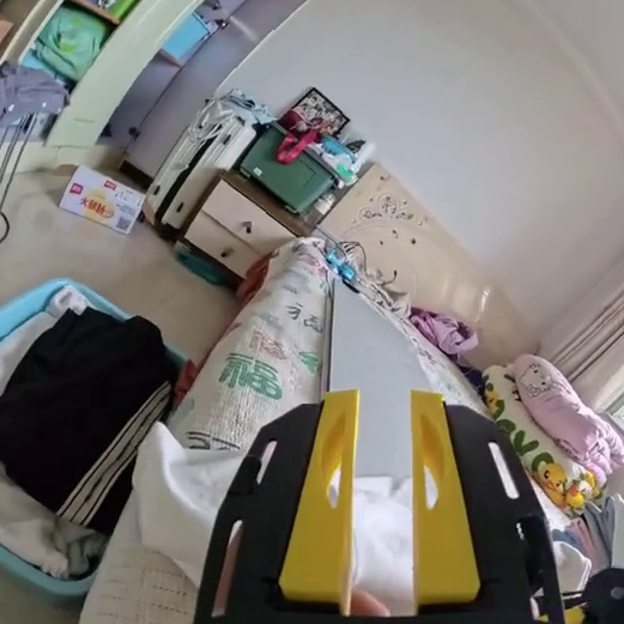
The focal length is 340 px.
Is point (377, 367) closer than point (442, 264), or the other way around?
point (377, 367)

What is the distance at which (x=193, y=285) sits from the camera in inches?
66.38

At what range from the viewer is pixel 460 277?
7.593 ft

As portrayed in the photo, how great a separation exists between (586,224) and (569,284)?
53.3 centimetres

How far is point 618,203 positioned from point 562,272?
2.751ft

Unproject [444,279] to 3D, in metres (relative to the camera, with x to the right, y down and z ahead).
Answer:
(0.934, -0.258, 2.301)

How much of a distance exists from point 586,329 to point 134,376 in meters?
2.881

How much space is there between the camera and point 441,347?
2113mm

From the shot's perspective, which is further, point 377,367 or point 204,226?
point 204,226

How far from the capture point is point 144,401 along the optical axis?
0.557 meters

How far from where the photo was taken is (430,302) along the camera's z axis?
2.308 m

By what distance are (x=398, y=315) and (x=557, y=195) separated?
1.638 meters

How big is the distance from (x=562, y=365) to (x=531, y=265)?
83.8 centimetres

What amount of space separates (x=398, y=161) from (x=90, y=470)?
2.320 m

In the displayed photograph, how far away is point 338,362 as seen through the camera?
678 millimetres

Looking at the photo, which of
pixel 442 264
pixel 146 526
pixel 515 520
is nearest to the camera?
pixel 515 520

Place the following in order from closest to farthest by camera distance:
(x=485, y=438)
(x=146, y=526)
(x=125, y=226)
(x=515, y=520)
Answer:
1. (x=515, y=520)
2. (x=485, y=438)
3. (x=146, y=526)
4. (x=125, y=226)

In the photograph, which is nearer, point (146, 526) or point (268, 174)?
point (146, 526)

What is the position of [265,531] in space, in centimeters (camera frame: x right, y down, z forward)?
(-1.3, 4.9, 6.6)

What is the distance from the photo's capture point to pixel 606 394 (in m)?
1.634

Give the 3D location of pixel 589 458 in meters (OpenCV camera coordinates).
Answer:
(1.322, 0.653, 1.130)

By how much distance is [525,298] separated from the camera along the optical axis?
7.790ft

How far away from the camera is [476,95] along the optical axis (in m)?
1.947
